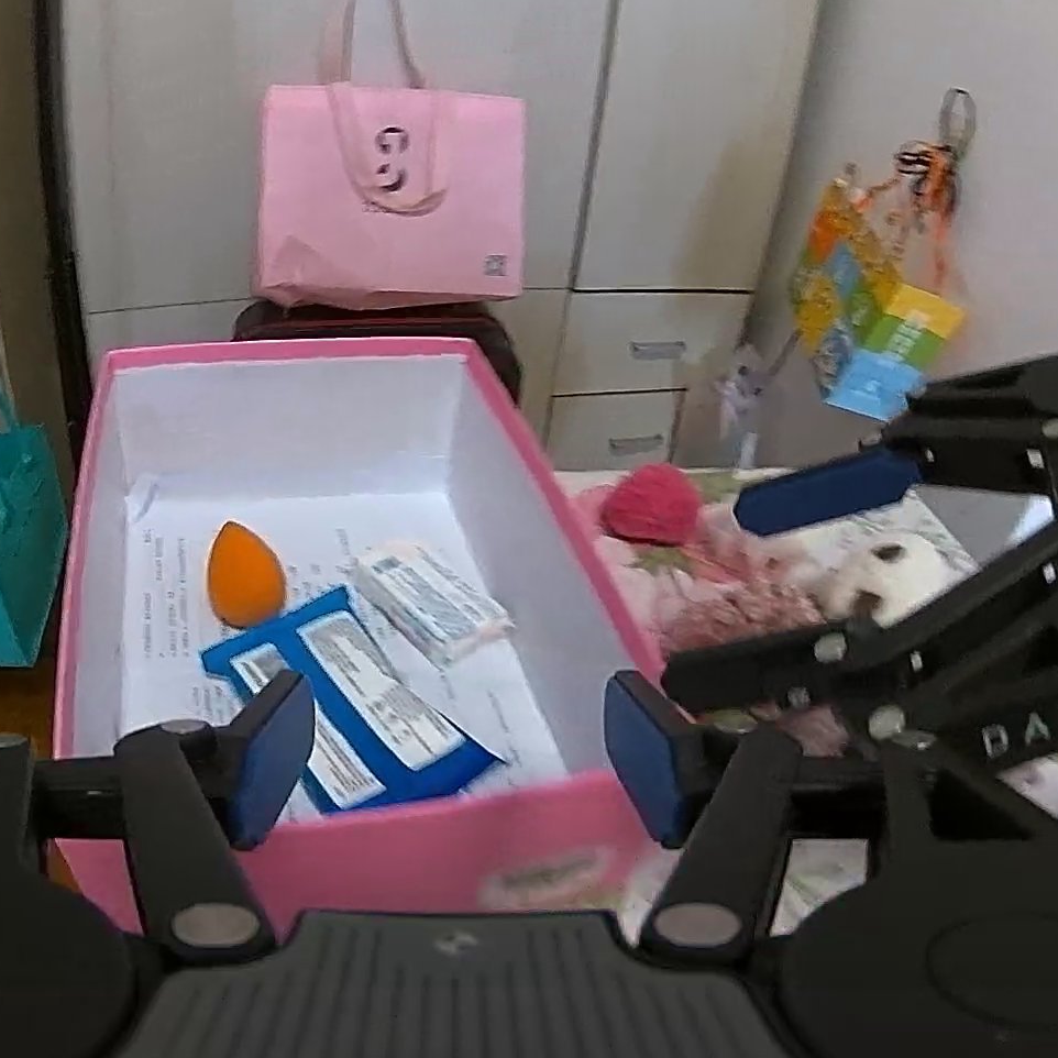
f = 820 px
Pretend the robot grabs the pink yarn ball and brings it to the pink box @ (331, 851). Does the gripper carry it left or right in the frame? Left
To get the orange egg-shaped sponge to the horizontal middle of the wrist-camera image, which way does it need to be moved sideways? Right
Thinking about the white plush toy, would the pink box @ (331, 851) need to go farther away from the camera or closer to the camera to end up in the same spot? Farther
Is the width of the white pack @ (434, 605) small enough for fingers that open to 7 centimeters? Yes
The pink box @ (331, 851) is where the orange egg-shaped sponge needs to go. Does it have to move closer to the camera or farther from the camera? Closer
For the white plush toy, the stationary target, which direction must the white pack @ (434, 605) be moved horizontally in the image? Right
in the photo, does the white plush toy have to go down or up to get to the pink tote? Up
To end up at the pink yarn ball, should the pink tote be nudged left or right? Right
